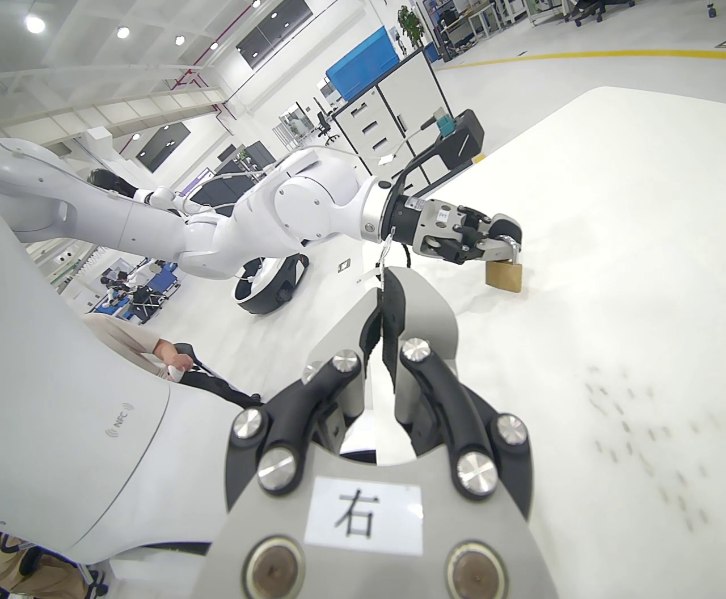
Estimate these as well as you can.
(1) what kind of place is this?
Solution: it looks like a bright indoor robotics lab or workshop with a pale floor.
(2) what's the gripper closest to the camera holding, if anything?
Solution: nothing, it's empty
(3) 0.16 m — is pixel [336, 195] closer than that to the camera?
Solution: No
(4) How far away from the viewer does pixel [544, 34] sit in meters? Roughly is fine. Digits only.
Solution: 3.4
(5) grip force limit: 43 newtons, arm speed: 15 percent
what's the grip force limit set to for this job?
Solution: the grip force limit is 43 newtons.
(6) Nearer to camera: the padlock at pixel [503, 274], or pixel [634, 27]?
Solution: padlock at pixel [503, 274]
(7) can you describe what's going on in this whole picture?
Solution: a gripper with a white label fills the front of the view, and a white robot arm reaches over a white table with its own gripper at a brass-coloured padlock. behind them is a big bright indoor space with cabinets, a blue box and other equipment. part of a person is visible at the left.
